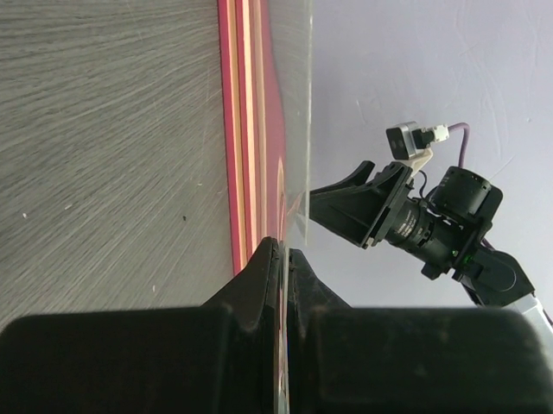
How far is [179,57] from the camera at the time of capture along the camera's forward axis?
254 mm

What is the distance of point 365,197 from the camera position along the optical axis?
0.397 metres

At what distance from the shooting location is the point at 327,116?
0.591 metres

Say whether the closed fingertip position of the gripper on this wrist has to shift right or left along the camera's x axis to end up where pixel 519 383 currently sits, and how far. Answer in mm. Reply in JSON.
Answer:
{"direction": "right", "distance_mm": 17}

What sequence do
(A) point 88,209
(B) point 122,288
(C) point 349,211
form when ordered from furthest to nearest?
1. (C) point 349,211
2. (B) point 122,288
3. (A) point 88,209

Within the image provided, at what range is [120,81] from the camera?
0.628ft

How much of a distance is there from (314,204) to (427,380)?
375 millimetres

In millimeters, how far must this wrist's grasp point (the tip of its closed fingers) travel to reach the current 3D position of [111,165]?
101

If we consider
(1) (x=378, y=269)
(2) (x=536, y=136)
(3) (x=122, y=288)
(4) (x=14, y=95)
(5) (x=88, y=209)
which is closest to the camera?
(4) (x=14, y=95)

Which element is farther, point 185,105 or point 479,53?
point 479,53

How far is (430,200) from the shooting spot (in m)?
0.435

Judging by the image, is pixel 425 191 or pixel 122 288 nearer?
pixel 122 288

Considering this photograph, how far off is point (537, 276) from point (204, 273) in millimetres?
653

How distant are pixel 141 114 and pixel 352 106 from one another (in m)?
0.428

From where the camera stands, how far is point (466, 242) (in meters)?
0.423

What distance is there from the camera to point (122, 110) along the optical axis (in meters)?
0.194

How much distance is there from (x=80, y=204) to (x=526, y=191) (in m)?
0.660

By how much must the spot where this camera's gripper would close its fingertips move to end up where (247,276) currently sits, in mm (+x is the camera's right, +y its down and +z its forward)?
(-12, 1, -43)

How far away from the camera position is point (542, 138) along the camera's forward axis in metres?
0.553

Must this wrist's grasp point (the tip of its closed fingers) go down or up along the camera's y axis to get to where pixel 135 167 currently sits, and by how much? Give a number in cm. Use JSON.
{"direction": "up", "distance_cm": 4.0}

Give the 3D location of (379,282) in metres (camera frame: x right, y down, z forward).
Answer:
(0.208, 0.152, 0.740)

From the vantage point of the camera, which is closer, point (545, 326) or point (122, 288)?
point (122, 288)

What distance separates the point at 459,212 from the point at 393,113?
0.219 m

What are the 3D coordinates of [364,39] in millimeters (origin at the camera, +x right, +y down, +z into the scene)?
(126, -241, 529)

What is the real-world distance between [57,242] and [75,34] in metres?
0.088

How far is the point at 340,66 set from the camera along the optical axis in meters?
0.552

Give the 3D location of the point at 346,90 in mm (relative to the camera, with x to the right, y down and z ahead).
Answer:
(107, -179, 567)
